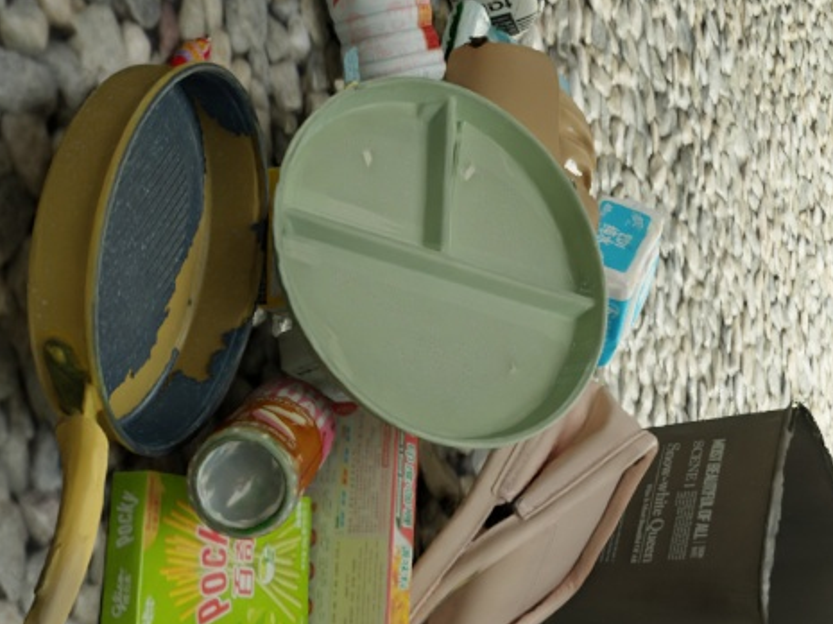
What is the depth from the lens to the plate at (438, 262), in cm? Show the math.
Edge pixels: (436, 79), (436, 443)
Physical span across the view ≈ 21.3 cm
Apparent span = 443 - 79 = 364 px
Focal length ≈ 1640 px
Distance = focal length × physical span / apparent span = 1640 × 21.3 / 364 = 96.0 cm
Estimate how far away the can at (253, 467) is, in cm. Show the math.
Edge pixels: (312, 387), (207, 526)
Physical span across the view ≈ 9.3 cm
Apparent span = √((312 - 207)² + (526 - 387)²) = 174 px
Distance = focal length × physical span / apparent span = 1640 × 9.3 / 174 = 87.7 cm
